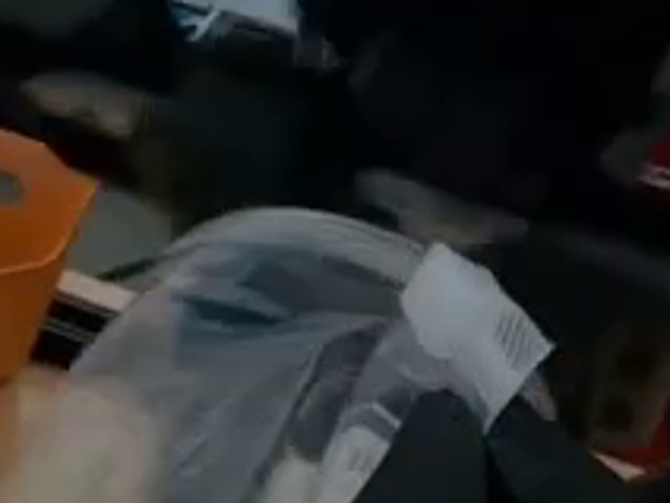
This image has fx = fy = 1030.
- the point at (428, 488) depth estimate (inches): 3
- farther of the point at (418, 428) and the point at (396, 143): point at (396, 143)
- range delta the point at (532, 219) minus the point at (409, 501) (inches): 3
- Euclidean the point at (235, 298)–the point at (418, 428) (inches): 2
